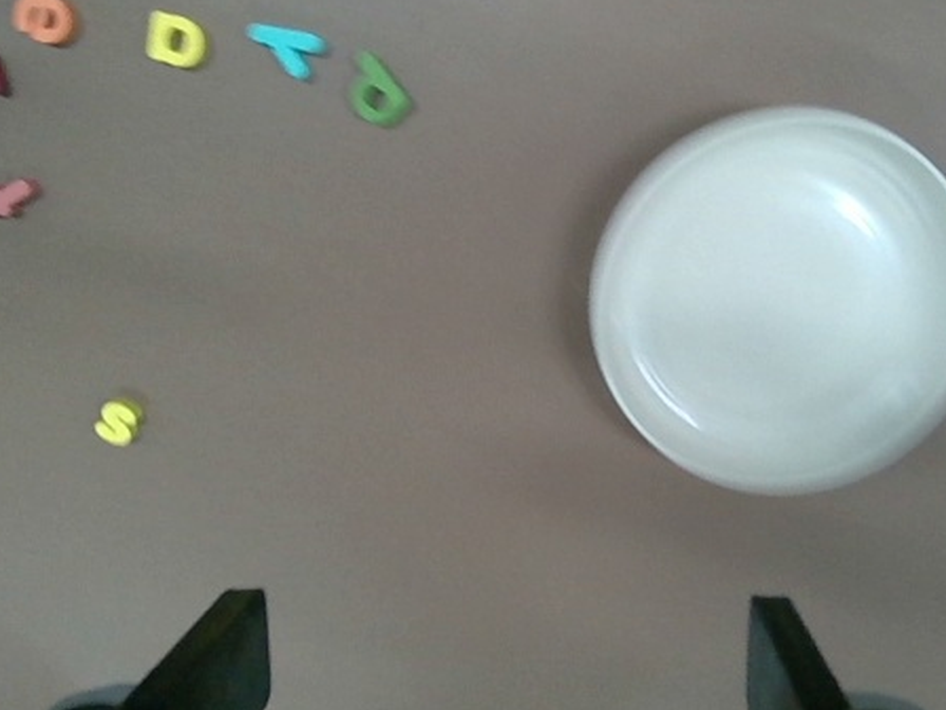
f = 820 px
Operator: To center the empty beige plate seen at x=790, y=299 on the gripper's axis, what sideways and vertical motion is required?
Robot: 13.1 cm to the right and 3.7 cm up
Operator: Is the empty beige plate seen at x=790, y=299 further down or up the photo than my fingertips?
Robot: up
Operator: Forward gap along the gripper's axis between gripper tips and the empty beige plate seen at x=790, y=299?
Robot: 27.4 cm
